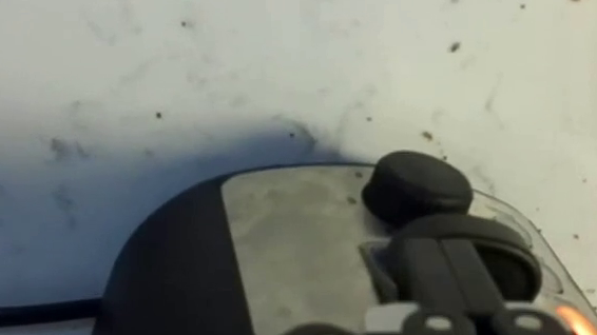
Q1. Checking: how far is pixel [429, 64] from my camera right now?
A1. 23 centimetres

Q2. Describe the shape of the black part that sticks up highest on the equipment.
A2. It is short and rounded, like a stubby cylinder.

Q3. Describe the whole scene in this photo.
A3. A black and grey piece of equipment fills the lower part of the view, with dark rounded parts on its right side. Behind it is a pale surface scattered with small dark specks, with a bluish shadow across part of it. A bit of orange shows at the lower right edge.

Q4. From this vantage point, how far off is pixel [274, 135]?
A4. 23 centimetres

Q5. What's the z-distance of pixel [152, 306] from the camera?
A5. 20 centimetres

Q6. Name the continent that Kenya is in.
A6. Africa

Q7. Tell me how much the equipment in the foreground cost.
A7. I can't tell its cost from the photo.

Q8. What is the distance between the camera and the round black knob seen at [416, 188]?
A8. 20 centimetres

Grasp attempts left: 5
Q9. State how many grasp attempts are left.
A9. 5 grasp attempts

